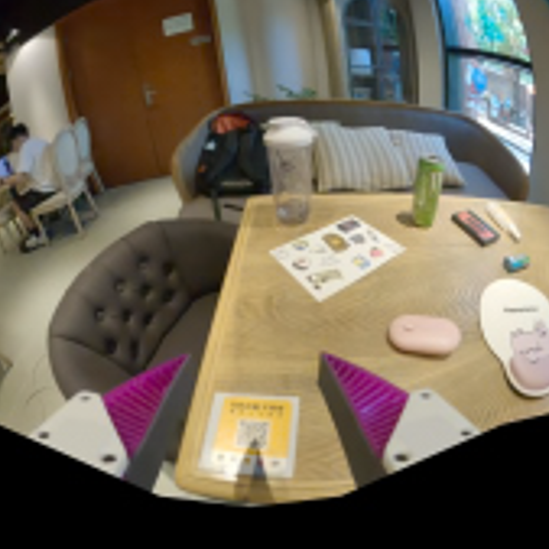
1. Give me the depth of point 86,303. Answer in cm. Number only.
52.8
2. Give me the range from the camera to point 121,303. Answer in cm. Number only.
62.3
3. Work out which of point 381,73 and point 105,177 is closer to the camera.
point 381,73
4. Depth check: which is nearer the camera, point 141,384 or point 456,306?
point 141,384
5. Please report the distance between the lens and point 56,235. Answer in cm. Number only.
215.8
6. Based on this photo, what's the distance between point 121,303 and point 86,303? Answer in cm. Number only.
10.4
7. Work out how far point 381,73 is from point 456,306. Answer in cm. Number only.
261.9
